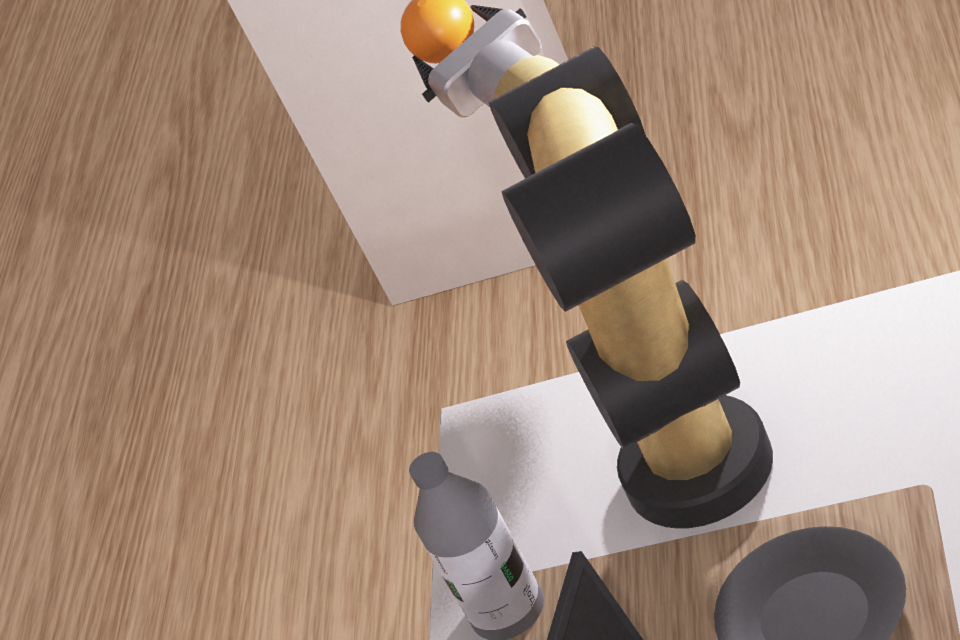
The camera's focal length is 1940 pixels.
(1) Tell me how far it is between the bottle located at (474, 551) and the point at (182, 314).
a) 1.82 m
b) 1.21 m
Solution: a
(2) Tell me how far it is between the point at (945, 506) and the point at (3, 599).
a) 1.78 m
b) 1.13 m
c) 0.72 m
Solution: a
(3) Tell me how far it is between the point at (375, 590) and the point at (826, 327).
a) 0.71 m
b) 0.48 m
c) 1.05 m
Solution: c
